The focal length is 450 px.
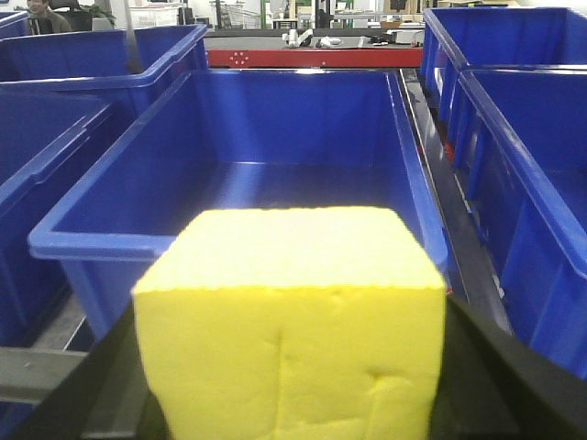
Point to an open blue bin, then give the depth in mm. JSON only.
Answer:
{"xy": [102, 240], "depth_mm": 398}

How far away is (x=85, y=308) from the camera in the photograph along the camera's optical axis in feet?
1.47

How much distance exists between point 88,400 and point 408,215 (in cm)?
40.8

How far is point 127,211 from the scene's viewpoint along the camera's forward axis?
536 millimetres

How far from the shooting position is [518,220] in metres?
0.49

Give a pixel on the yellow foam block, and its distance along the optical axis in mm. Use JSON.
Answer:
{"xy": [293, 321], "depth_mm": 75}

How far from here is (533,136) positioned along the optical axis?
759 mm

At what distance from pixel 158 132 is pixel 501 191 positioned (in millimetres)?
452

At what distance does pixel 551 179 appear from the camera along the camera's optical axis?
75.8cm

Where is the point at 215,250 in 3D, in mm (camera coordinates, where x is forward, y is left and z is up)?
(87, 15, -9)

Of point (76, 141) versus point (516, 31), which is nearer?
point (76, 141)

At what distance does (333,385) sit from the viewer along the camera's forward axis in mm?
81

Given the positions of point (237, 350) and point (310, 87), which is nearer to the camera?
point (237, 350)

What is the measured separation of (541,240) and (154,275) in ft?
1.50

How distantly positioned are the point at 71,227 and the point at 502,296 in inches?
18.58

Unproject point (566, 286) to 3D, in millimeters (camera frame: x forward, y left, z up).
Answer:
(397, -236, -71)

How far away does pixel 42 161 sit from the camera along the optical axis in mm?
511

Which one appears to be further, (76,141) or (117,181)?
(76,141)

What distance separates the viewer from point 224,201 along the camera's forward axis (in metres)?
0.73
